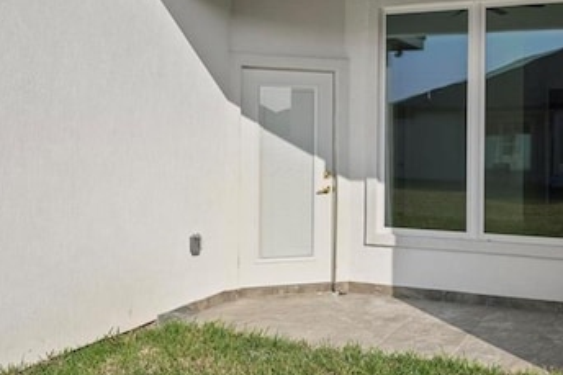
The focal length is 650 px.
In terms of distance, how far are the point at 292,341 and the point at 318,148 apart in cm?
253

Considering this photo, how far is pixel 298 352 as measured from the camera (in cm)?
521

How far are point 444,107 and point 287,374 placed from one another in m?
3.54

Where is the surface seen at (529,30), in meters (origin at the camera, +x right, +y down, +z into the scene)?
(2.58, -1.63, 6.42)

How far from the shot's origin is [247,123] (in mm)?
7194

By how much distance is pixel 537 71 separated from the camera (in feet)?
21.1

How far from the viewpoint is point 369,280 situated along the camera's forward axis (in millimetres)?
7374

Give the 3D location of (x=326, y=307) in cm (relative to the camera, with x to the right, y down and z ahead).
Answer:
(48, 123, 683)

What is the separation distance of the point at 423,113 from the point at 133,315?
3.60 meters

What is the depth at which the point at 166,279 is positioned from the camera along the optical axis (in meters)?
6.42

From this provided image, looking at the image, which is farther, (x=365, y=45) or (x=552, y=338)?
(x=365, y=45)

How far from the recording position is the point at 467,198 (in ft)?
22.4

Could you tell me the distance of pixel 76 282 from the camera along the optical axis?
5.50m

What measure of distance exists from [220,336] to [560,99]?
4.03 meters

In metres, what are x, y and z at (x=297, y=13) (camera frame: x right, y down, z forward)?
(0.18, -1.95, 7.18)

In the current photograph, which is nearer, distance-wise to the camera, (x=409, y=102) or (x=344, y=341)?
(x=344, y=341)

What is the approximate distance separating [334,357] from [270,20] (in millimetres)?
3794

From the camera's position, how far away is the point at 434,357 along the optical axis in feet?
16.4

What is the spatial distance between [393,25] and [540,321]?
3.51 metres

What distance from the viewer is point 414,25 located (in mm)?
7018

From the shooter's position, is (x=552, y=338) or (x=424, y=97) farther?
(x=424, y=97)
